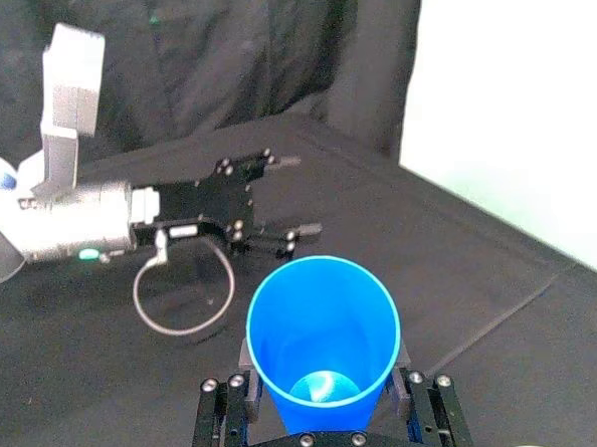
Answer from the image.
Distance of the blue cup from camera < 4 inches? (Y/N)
N.
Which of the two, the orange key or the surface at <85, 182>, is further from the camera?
I can't see the orange key here.
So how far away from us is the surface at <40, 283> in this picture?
Depth: 17.0 inches.
